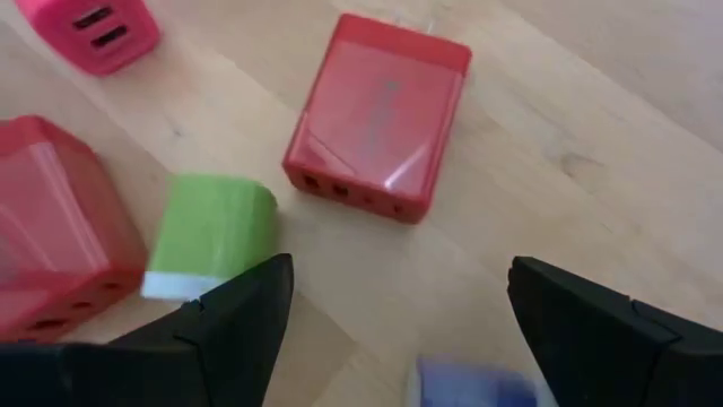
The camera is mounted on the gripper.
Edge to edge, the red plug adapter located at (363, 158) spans 42 mm.
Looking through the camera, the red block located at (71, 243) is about 95 mm away.
